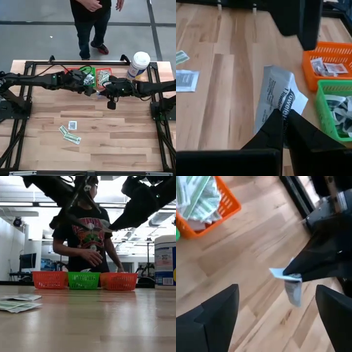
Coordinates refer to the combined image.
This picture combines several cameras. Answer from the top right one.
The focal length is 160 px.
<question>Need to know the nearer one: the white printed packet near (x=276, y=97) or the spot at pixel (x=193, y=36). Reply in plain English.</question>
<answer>Closer: the white printed packet near (x=276, y=97)</answer>
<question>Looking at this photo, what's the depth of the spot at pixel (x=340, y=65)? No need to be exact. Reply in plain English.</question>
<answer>The camera is 39 centimetres from the spot at pixel (x=340, y=65).</answer>
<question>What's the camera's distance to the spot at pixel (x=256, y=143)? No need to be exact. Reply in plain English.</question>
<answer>6 centimetres from the camera.</answer>
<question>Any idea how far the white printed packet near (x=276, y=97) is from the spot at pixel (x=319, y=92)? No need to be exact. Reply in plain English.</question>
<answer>~20 centimetres</answer>
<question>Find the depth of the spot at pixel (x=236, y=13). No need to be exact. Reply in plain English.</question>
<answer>49 centimetres.</answer>
